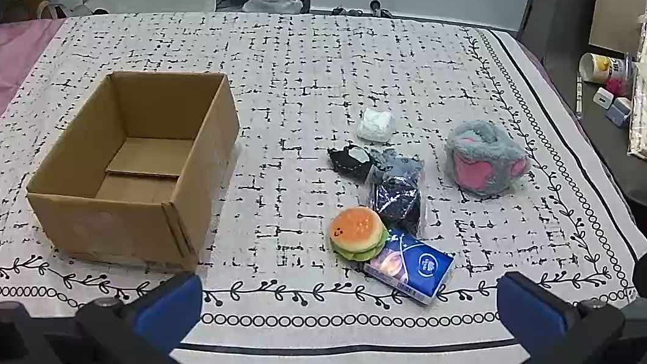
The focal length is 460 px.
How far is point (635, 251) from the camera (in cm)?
45.9
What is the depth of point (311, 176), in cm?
52.3
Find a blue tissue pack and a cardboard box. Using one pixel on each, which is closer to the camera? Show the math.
Blue tissue pack: pixel (413, 267), depth ≈ 41.8 cm
Cardboard box: pixel (127, 184), depth ≈ 47.4 cm
Depths: 41.8 < 47.4
Answer: blue tissue pack
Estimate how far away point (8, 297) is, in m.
0.35
